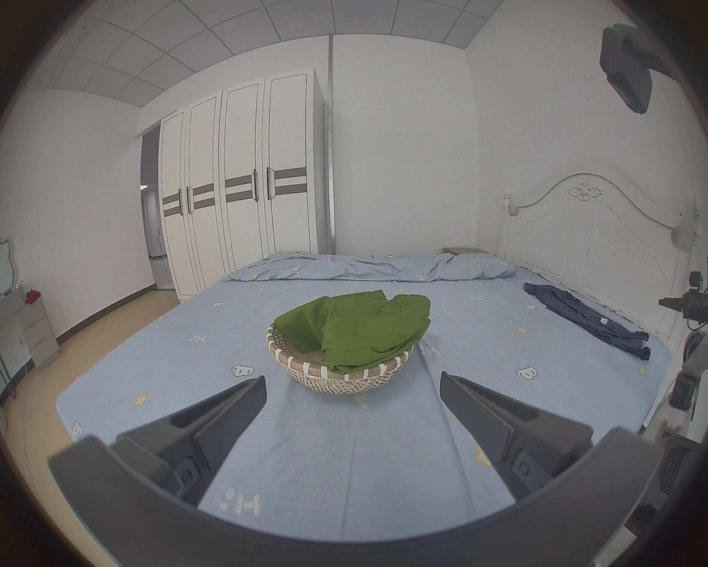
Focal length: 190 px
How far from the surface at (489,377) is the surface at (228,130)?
Around 204 centimetres.
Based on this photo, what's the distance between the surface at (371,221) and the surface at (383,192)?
Around 31 centimetres.
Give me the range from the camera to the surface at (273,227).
Around 136 centimetres.
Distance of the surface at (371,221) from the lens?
Around 184 centimetres.
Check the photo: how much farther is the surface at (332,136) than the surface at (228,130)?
Around 46 centimetres.
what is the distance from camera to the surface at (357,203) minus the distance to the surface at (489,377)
Around 148 centimetres.
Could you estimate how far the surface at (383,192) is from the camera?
Around 175 centimetres.
